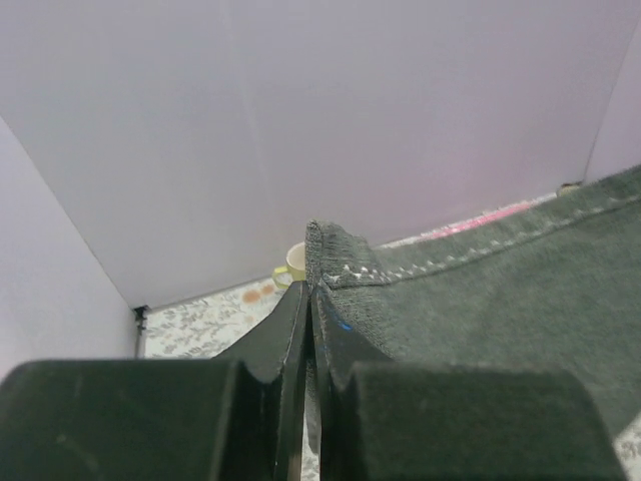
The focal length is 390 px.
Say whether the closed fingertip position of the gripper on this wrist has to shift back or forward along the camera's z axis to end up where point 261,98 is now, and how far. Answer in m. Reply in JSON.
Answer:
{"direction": "forward", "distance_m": 0.555}

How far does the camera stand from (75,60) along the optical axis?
1.956 feet

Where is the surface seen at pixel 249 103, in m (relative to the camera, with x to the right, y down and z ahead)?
(-0.113, -0.252, 0.704)

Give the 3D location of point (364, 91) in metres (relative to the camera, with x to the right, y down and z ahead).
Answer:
(0.097, -0.289, 0.743)

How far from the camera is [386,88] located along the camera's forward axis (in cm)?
74.9

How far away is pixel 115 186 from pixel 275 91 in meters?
0.35

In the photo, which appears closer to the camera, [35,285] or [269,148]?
[35,285]

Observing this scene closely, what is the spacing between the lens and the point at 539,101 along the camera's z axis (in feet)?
2.80

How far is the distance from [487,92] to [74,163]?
0.81 metres

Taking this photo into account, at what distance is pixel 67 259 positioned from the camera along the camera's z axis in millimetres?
695

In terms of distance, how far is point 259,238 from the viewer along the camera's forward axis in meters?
0.88

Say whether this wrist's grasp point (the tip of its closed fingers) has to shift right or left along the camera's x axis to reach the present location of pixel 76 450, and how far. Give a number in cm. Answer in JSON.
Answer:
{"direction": "left", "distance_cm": 1.7}

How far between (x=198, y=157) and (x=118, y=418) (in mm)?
757

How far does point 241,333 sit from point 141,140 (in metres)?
0.41

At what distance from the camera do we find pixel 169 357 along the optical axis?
789 millimetres

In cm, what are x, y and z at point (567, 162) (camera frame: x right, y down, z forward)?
(65.0, -20.7, 99.1)

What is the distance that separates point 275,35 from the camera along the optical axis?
0.65m

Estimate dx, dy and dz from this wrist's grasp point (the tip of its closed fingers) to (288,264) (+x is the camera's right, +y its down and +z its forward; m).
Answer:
(-0.045, 0.021, 0.624)

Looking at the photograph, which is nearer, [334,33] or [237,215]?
[334,33]

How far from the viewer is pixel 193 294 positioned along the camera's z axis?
36.60 inches

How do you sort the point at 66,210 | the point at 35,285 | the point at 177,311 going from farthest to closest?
1. the point at 177,311
2. the point at 66,210
3. the point at 35,285

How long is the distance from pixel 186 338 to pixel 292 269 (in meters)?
0.28

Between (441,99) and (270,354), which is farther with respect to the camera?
(441,99)

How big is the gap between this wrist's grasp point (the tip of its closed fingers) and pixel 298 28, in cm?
62.8

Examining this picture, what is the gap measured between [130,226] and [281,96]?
39.6 centimetres

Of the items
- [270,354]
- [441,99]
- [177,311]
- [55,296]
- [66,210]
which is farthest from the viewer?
[177,311]

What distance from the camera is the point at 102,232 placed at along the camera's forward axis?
0.78m
